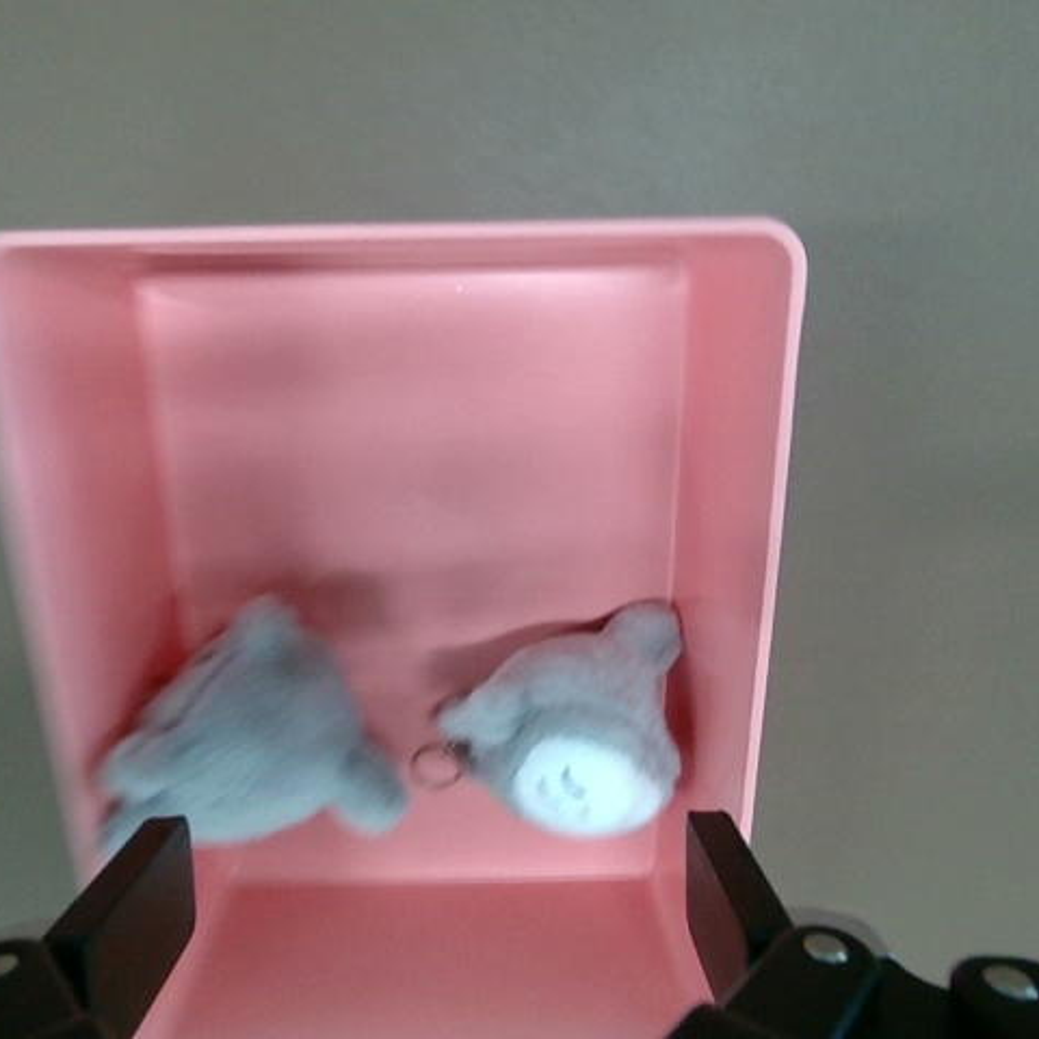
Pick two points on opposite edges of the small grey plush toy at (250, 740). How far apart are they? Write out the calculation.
Real size ≈ 8.9 cm
Edge pixels: (242, 610), (256, 837)
Apparent size = sqrt((256 - 242)^2 + (837 - 610)^2) = 227 px
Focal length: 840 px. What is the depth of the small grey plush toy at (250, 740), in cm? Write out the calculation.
Depth = focal length * real size / apparent size = 840 * 8.9 / 227 = 32.9 cm
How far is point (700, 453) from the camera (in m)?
0.32
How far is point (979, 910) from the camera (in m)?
0.43
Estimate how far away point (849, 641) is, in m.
0.38
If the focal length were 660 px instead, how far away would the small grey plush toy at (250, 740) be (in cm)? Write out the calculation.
Depth = focal length * real size / apparent size = 660 * 8.9 / 227 = 25.9 cm
